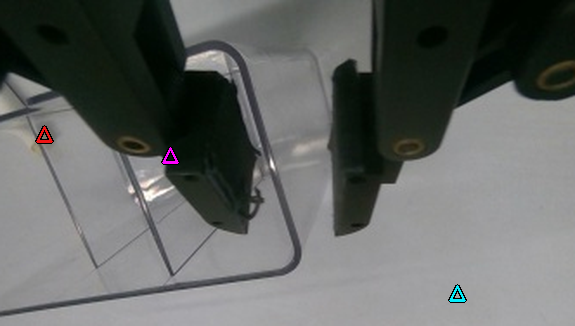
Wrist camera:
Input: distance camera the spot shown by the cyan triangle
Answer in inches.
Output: 7.7
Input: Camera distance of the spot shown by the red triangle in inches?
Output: 9.1
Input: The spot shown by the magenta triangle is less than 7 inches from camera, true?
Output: yep
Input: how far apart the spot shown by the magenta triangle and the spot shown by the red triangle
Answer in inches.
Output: 7.4
